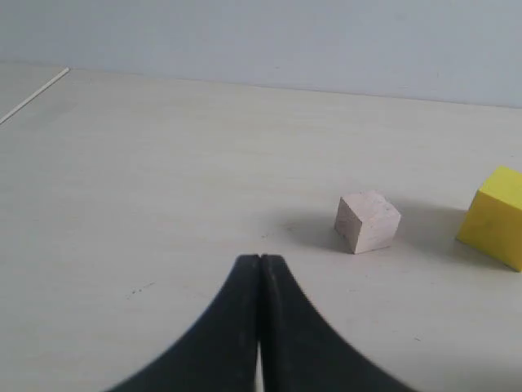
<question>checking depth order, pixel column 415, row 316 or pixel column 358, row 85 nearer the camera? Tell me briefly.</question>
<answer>Pixel column 415, row 316 is nearer the lens.</answer>
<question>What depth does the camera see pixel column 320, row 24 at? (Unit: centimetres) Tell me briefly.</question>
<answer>60.5 centimeters, roughly.</answer>
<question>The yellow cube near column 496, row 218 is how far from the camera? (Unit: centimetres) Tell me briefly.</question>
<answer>The camera is 35.5 centimeters from the yellow cube near column 496, row 218.</answer>
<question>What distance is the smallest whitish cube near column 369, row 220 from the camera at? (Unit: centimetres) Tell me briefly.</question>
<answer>Maybe 34.8 centimeters.</answer>
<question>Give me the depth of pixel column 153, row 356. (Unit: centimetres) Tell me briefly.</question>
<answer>Roughly 28.0 centimeters.</answer>
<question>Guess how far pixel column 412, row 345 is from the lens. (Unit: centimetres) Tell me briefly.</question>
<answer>29.6 centimeters or so.</answer>
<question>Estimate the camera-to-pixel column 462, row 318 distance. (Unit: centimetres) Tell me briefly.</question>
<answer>I'd estimate 31.7 centimeters.</answer>
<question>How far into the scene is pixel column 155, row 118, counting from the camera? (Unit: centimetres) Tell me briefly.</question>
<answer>It's about 56.2 centimeters away.</answer>
